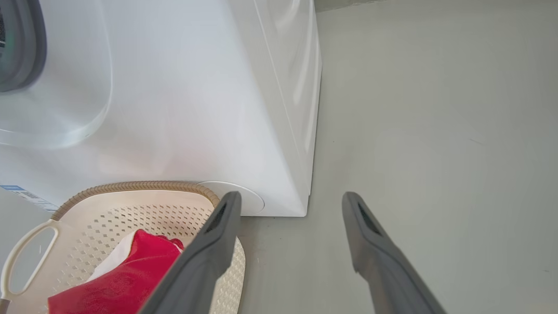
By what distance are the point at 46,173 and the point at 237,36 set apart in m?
0.42

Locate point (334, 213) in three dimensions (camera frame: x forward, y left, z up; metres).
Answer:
(0.422, -0.094, -0.097)

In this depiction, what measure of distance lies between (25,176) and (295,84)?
471 mm

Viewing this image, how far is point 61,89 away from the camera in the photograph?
0.27 meters

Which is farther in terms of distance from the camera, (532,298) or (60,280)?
(60,280)

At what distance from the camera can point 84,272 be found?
39.4 centimetres

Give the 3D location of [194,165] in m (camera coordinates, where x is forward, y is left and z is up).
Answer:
(0.320, 0.106, -0.011)

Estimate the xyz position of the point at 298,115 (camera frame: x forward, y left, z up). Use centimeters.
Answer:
(36.6, -2.7, 5.8)

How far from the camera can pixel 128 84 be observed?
0.23 metres

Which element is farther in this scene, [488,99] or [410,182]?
[488,99]

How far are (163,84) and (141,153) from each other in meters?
0.13

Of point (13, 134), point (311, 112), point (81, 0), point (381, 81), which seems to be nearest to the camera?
point (81, 0)

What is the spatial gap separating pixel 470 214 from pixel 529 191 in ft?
0.32

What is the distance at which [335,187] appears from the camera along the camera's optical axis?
1.490ft

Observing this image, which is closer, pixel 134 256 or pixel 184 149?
pixel 184 149

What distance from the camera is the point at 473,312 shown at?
11.38 inches

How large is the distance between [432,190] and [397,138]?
125mm

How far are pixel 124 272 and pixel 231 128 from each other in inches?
9.18

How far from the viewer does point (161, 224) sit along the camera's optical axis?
0.44m

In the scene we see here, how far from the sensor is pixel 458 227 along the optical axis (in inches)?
14.13

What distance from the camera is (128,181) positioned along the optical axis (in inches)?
14.86

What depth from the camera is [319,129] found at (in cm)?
55.3

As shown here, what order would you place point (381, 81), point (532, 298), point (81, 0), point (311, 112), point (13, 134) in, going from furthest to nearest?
point (381, 81)
point (311, 112)
point (13, 134)
point (532, 298)
point (81, 0)
